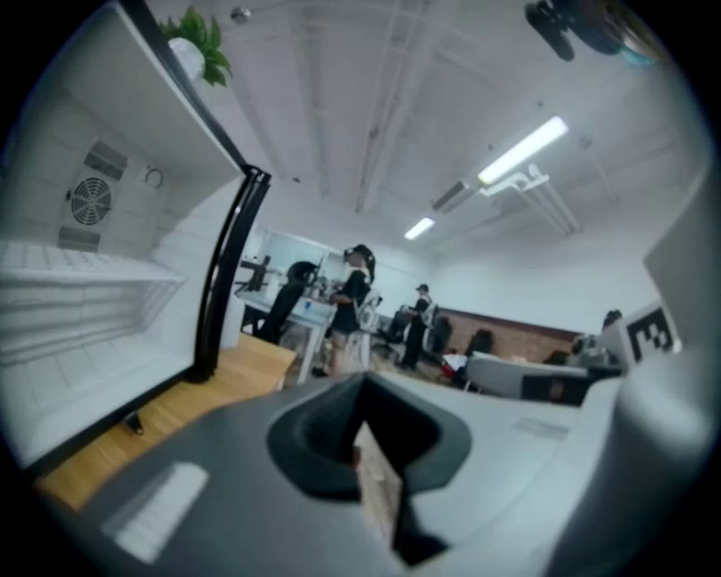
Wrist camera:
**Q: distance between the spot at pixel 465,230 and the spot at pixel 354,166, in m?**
2.75 m

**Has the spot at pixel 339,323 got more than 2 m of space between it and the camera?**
Nope

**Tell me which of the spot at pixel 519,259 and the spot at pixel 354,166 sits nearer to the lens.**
The spot at pixel 519,259

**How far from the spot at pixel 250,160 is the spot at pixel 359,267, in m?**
4.12 m

